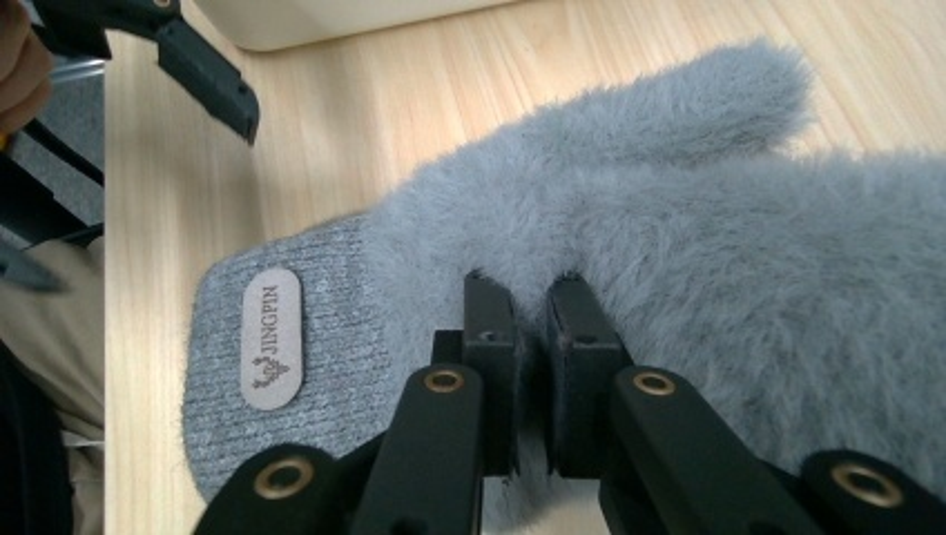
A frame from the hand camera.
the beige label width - 2.8 centimetres.
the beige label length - 6.4 centimetres.
